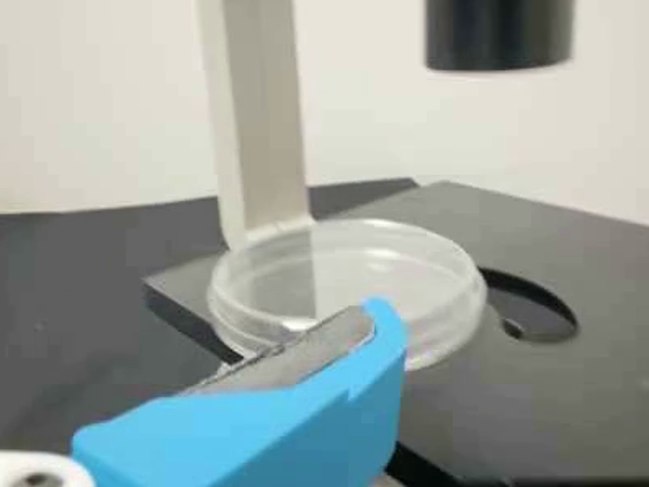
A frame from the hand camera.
greater camera distance (point (129, 360), point (239, 285)) ... Point (129, 360)
3D distance between point (17, 303) and point (322, 154) ... 410 mm
estimated depth of point (206, 314) ... 234 mm
distance from camera to point (17, 303) ... 533 mm
